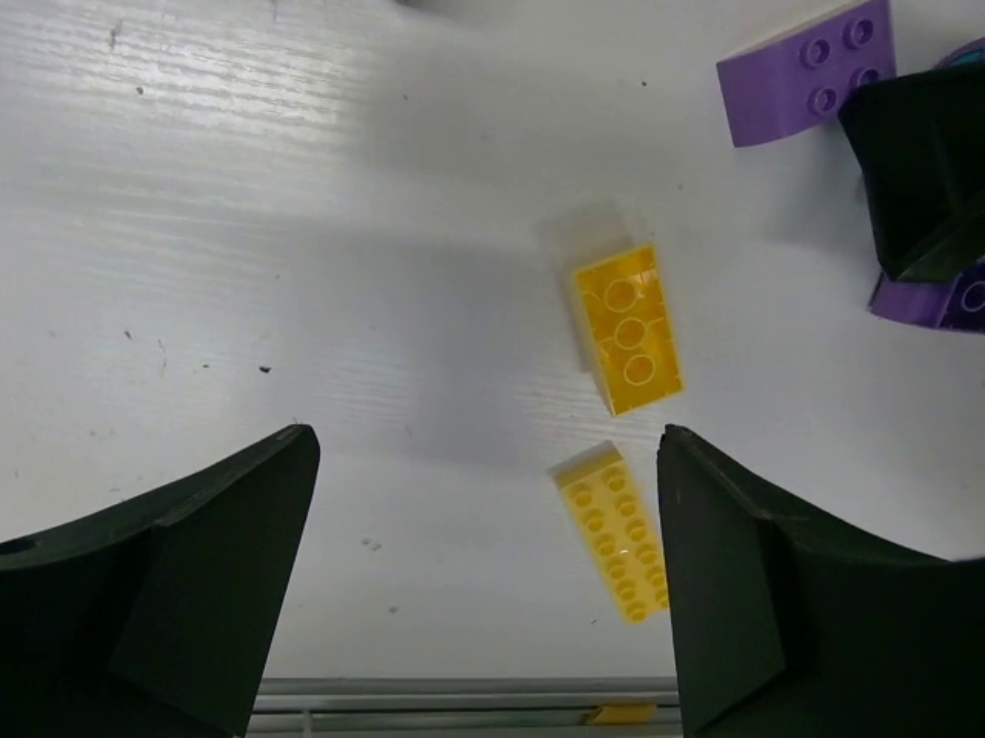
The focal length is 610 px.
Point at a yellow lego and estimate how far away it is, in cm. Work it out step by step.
Pixel: (624, 322)
Opposite edges: (584, 340), (668, 322)
Apparent size = √((668 − 584)² + (340 − 322)²) = 86 px
Real size ≈ 3.3 cm
Distance = focal length × real size ÷ apparent size = 610 × 3.3 ÷ 86 = 23.4 cm
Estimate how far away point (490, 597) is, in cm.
29.5
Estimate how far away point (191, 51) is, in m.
0.190
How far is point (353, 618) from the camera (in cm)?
28.7
